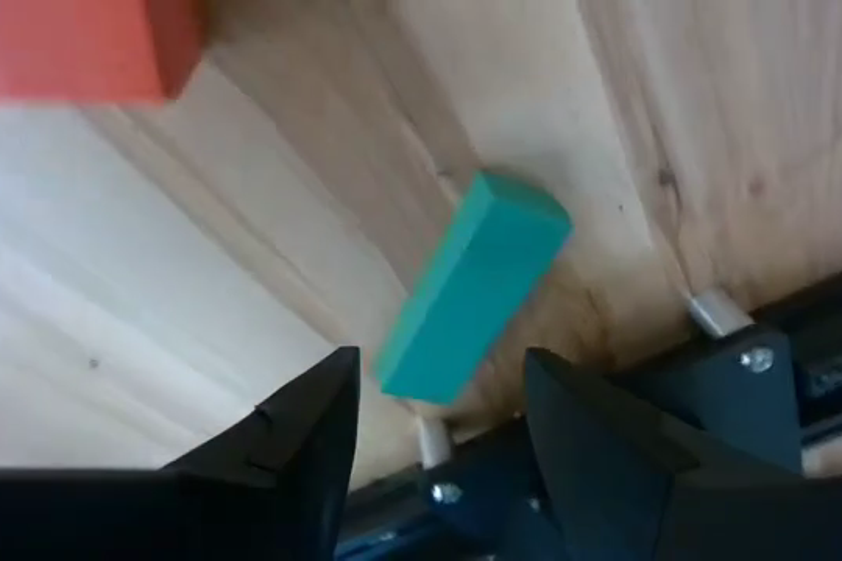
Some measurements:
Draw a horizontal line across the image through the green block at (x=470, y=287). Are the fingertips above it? no
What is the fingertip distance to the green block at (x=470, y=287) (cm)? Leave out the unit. 2.9
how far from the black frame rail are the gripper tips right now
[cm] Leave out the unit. 12.0
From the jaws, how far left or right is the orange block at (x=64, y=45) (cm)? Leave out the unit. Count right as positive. -5.7
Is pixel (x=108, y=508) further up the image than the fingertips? no
